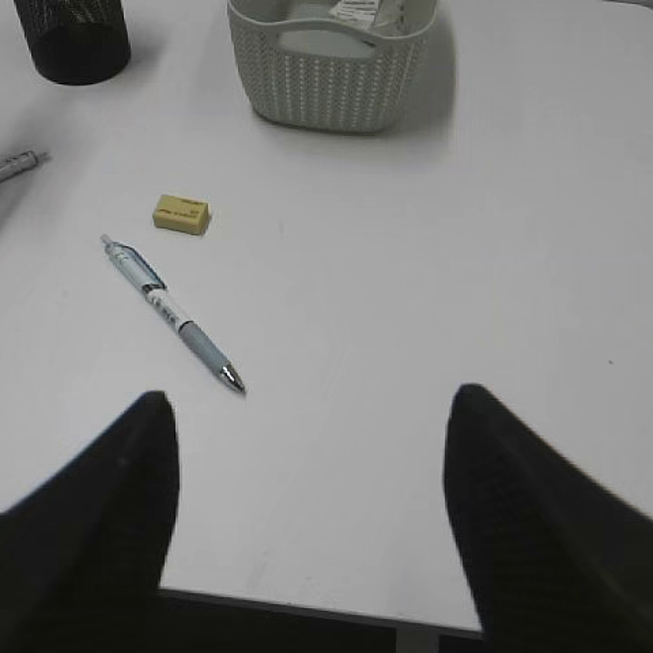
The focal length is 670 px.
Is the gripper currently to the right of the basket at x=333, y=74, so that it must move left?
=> no
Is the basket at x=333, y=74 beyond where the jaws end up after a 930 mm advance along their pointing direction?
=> no
